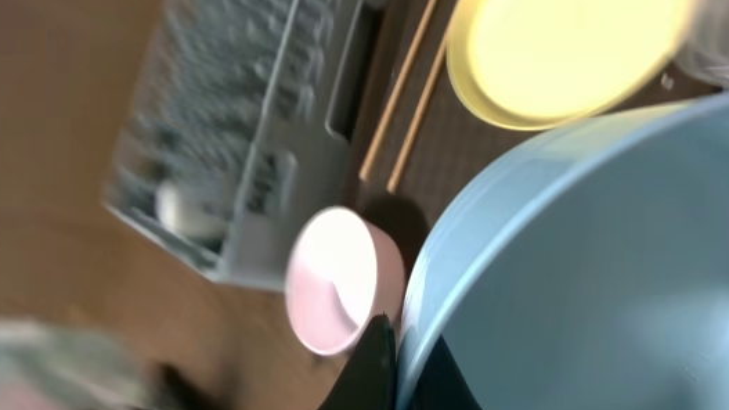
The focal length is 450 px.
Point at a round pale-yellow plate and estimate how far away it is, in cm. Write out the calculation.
Location: (576, 9)
Edges: (447, 35), (685, 35)
Size in pixels = 685 - 447 = 238 px
Physical size ≈ 17.8 cm
Depth = focal length × physical size / size in pixels = 450 × 17.8 / 238 = 33.7 cm
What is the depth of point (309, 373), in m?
0.441
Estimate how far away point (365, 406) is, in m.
0.062
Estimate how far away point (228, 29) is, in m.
0.711
